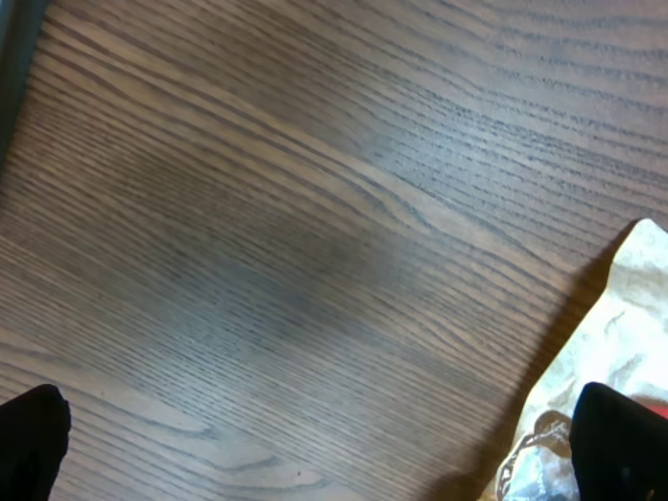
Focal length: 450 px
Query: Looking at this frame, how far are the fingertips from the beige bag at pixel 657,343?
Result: 17.8 centimetres
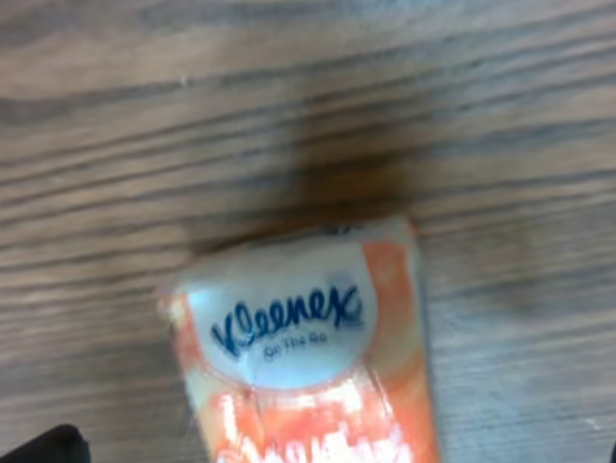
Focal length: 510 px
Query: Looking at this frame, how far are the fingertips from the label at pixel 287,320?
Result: 2.7 centimetres
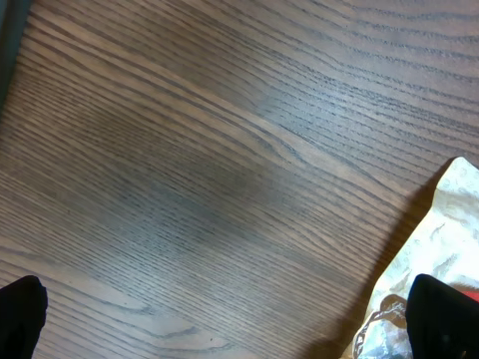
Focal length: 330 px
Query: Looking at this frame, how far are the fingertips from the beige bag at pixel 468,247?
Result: 17.8 centimetres
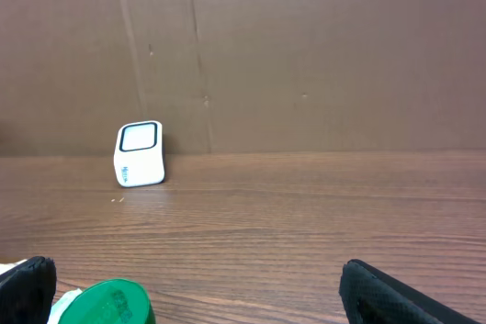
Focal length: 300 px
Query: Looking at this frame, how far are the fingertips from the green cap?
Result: 15.4 centimetres
